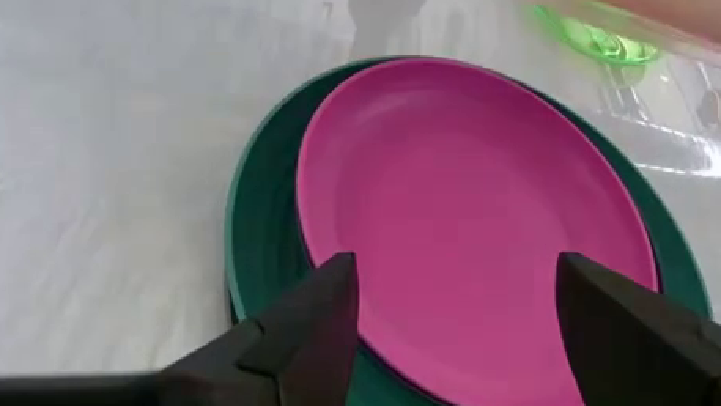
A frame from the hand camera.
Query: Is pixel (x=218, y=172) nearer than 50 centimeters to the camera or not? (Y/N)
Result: Y
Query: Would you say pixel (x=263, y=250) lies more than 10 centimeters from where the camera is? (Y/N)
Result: Y
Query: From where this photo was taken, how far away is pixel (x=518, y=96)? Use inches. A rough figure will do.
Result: 12 inches
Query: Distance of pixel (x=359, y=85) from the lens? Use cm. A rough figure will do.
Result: 26 centimeters
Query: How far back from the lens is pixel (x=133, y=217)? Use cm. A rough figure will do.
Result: 25 centimeters
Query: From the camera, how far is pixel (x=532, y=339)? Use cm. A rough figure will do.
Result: 23 centimeters
